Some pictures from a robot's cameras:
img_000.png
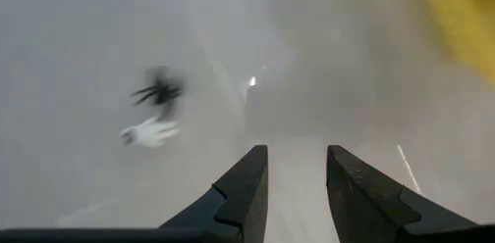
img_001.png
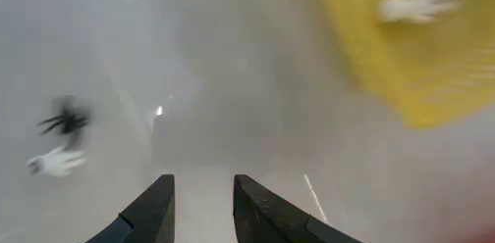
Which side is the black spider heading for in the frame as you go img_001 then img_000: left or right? Right.
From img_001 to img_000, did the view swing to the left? Yes.
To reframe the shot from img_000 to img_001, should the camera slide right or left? Right.
